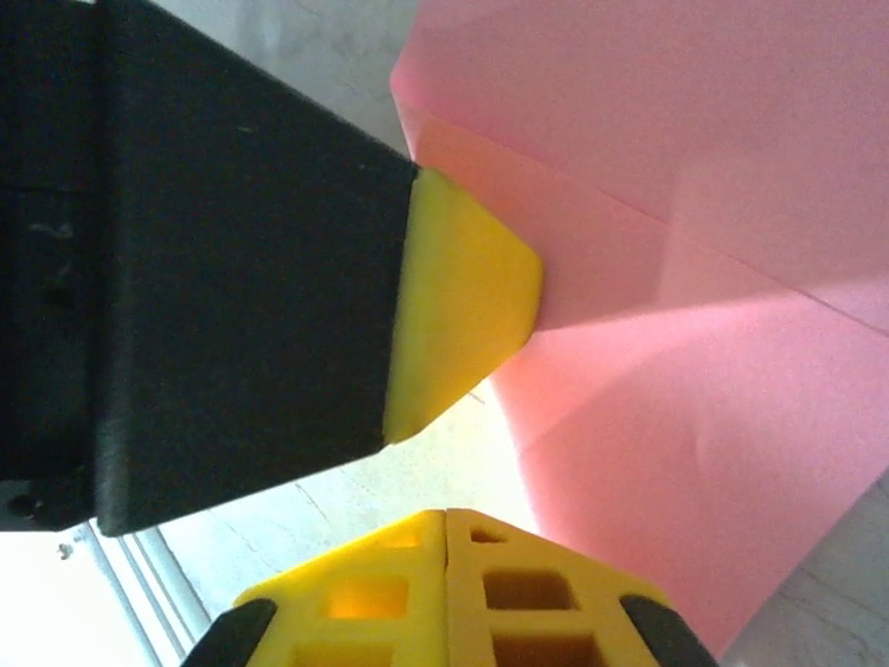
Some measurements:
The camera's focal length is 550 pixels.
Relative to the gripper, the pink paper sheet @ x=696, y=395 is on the right.
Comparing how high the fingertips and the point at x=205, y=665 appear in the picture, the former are higher.
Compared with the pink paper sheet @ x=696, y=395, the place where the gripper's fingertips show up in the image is lower.
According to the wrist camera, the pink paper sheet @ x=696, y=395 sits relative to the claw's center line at 27 mm up.
